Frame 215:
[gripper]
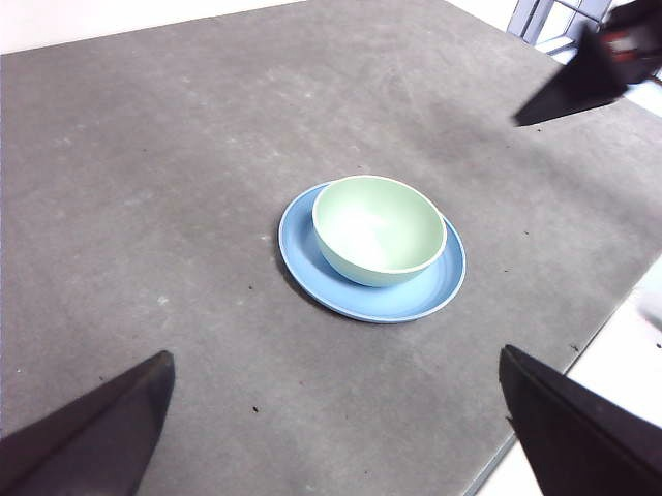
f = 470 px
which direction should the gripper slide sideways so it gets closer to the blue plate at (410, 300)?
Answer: right
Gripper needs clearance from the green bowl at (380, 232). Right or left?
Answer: left
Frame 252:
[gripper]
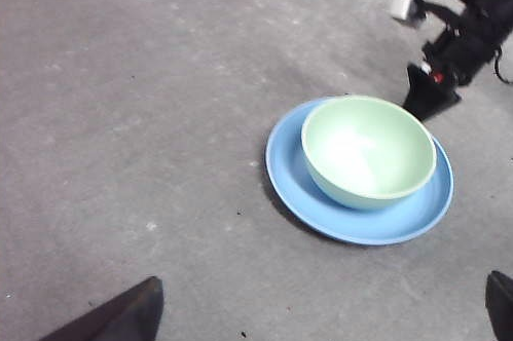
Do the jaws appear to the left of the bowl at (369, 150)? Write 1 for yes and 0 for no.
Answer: 1
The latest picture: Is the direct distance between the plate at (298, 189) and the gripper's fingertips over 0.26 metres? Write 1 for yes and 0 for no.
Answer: 1
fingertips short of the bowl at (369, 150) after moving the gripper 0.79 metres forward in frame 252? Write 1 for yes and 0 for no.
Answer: 0
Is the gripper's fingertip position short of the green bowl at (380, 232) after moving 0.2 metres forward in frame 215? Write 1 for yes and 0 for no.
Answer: 1
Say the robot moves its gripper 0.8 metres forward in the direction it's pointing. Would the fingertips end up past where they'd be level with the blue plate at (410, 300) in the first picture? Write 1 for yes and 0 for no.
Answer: 1
